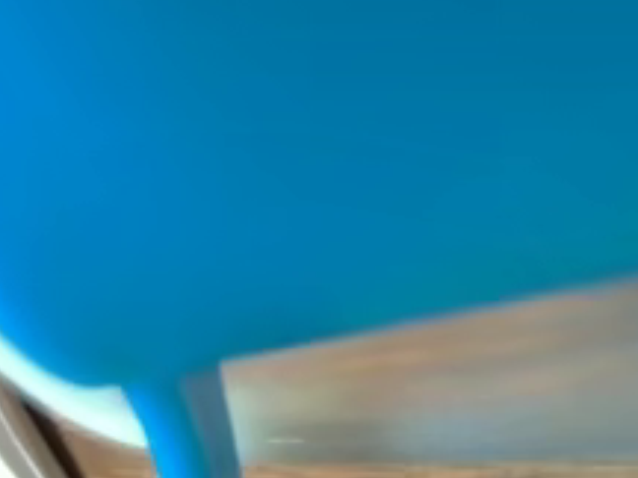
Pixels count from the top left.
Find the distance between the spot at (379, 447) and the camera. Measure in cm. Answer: 19.0cm
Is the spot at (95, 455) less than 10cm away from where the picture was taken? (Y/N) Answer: N
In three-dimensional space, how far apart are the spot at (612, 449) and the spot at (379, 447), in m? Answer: 0.051m
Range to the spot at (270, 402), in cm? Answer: 20.7cm
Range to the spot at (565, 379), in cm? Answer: 15.5cm
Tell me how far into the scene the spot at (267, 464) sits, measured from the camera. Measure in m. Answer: 0.218m
